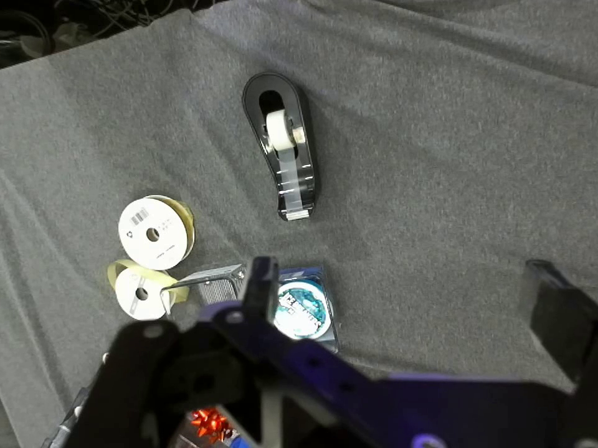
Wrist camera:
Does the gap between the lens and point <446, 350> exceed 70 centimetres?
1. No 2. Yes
1.
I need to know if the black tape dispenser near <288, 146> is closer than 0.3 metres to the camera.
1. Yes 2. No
2.
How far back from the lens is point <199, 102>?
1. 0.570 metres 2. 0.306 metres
1.
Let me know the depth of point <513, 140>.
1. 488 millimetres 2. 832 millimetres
1.
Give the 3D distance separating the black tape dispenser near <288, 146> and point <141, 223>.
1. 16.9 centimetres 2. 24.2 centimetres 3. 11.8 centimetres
2.
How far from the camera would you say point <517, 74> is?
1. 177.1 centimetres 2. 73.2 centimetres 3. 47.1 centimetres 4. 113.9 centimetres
3.
